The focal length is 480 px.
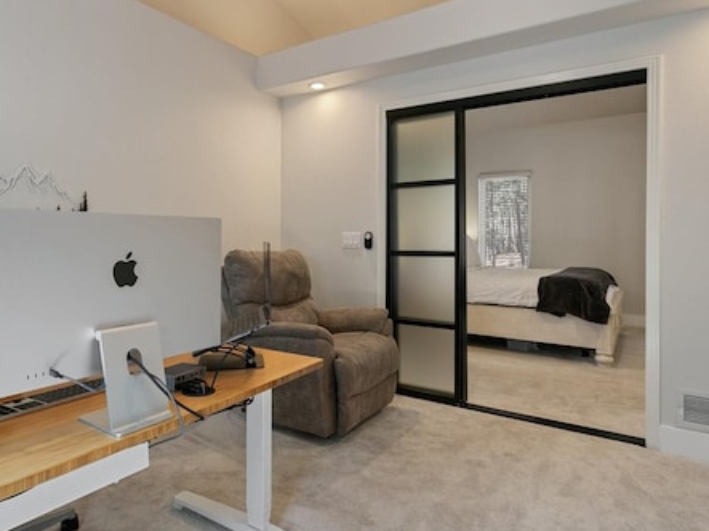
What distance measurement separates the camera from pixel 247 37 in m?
3.89

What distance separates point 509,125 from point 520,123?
140mm

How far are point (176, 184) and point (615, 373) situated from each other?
3811mm

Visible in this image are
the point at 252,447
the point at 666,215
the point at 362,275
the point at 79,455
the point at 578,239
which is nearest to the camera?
the point at 79,455

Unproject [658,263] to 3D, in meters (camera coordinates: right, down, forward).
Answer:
(1.64, -0.02, 2.81)

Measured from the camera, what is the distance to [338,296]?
3.85 m

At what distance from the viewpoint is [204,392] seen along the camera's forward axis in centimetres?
131

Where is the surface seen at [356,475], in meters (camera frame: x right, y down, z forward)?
(0.00, 1.01, 2.34)

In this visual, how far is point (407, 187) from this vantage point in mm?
3603

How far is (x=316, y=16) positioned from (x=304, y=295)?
2.54 meters

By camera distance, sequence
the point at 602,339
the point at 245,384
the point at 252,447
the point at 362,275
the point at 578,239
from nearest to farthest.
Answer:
the point at 245,384
the point at 252,447
the point at 362,275
the point at 602,339
the point at 578,239

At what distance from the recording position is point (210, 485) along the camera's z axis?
2.18 metres

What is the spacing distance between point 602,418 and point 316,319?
192 cm

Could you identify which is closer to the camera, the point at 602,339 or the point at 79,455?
the point at 79,455

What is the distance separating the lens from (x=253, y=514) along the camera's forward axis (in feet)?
5.82

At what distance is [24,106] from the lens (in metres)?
2.19

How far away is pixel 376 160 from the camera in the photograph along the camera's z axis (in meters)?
3.63

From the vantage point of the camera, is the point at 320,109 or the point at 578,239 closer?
the point at 320,109

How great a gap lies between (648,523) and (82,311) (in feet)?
7.44

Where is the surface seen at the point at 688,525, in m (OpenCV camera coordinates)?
(1.31, 1.03, 2.09)

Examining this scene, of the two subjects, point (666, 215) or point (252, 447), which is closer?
point (252, 447)

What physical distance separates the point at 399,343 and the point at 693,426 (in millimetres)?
1733

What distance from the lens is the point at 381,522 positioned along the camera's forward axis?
1969 millimetres
